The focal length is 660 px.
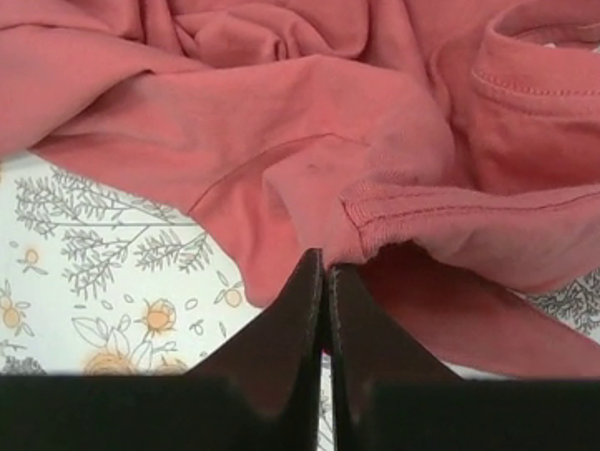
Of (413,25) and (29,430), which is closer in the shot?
(29,430)

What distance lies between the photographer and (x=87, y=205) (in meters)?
0.370

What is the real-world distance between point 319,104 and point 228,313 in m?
0.131

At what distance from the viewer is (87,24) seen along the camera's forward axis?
12.16 inches

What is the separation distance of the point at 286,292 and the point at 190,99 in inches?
7.30

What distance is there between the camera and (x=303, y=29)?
11.48 inches

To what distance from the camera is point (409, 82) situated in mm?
251

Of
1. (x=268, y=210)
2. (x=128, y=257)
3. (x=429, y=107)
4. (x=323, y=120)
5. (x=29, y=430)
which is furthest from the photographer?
(x=128, y=257)

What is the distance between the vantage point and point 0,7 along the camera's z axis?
0.324 m

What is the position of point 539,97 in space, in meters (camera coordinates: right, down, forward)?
(0.085, -0.046, 0.226)

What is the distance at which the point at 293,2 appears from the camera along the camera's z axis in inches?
11.81

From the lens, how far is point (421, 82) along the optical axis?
0.903 ft

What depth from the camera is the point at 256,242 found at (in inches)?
11.87

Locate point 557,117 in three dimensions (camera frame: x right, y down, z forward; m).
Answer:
(0.090, -0.038, 0.222)

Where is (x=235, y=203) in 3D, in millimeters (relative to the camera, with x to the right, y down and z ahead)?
(-30, -10, 305)

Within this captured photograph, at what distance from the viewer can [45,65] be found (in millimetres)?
314

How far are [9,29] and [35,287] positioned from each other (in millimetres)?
150

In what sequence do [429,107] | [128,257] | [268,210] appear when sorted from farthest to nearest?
[128,257]
[268,210]
[429,107]

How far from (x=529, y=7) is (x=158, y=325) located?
0.246 m

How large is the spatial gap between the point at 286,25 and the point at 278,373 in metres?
0.242

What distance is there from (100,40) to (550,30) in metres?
0.200

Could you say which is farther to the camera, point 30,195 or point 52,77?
point 30,195

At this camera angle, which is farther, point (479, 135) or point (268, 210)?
point (268, 210)
